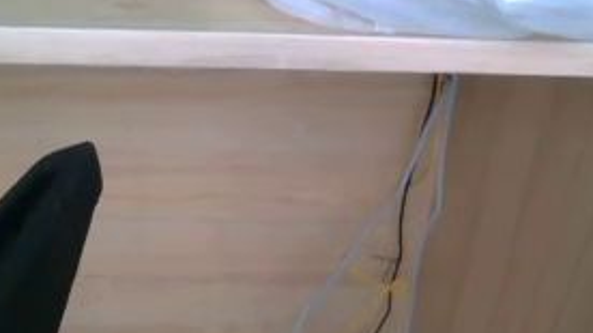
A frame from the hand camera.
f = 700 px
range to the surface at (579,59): 14 inches
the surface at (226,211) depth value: 36 inches
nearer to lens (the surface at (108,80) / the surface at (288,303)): the surface at (108,80)
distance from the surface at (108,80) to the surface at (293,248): 13 inches
